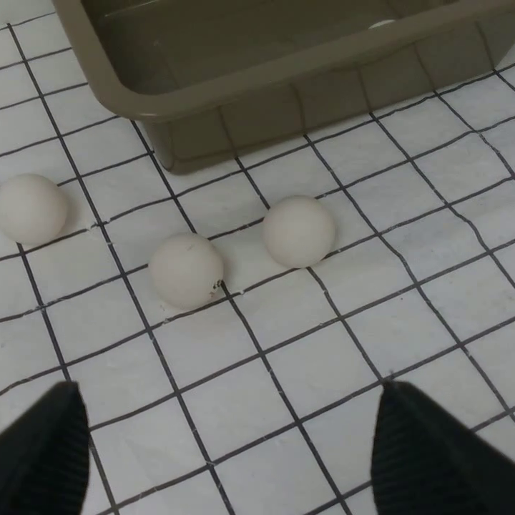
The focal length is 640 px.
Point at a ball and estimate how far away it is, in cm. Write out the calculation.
Location: (297, 226)
Endpoints: (262, 232), (335, 232)
Span in the image = 335 - 262 = 73 px
True span ≈ 3.9 cm
Depth = focal length × true span / span in the image = 640 × 3.9 / 73 = 34.2 cm
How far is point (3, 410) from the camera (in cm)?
32.8
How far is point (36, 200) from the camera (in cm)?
36.1
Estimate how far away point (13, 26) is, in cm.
48.5
